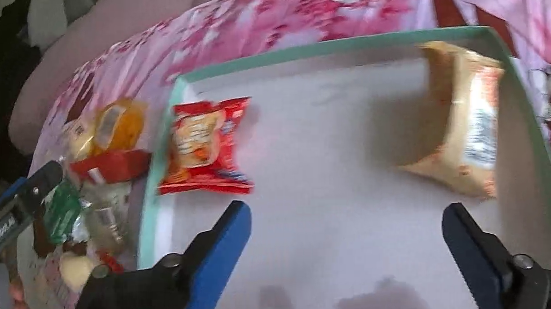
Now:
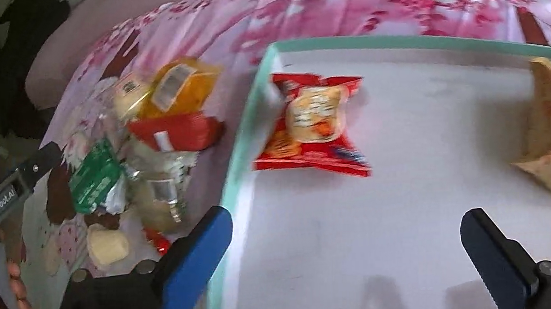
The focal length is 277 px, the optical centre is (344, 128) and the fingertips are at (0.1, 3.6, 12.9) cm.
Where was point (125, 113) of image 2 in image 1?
[77, 154]
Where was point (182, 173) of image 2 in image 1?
[121, 201]
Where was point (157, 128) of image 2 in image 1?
[90, 166]
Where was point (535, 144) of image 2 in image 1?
[428, 141]
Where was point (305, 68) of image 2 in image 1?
[209, 94]
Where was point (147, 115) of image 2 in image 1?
[93, 154]
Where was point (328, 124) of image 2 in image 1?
[205, 149]
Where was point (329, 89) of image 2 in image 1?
[209, 116]
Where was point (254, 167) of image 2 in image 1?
[159, 192]
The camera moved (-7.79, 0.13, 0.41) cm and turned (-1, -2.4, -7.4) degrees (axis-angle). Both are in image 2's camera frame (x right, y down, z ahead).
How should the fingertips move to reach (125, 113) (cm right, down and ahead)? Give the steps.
Match in image 1: (77, 154)
Lens distortion: too large to triangulate
Depth ≈ 21.5 cm
Right of the camera ≈ -22.2 cm
Down from the camera ≈ -1.5 cm
Offset = (right, down, depth) - fingertips = (-22.2, -1.5, 21.5) - (0.1, 3.6, 12.9) = (-22.3, -5.1, 8.6) cm
Between the fingers? no
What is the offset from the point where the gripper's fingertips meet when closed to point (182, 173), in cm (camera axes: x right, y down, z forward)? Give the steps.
Match in image 1: (121, 201)
Lens distortion: too large to triangulate
Depth ≈ 20.2 cm
Right of the camera ≈ -13.6 cm
Down from the camera ≈ 3.8 cm
Offset = (right, down, depth) - fingertips = (-13.6, 3.8, 20.2) - (0.1, 3.6, 12.9) = (-13.7, 0.2, 7.3) cm
Between the fingers? no
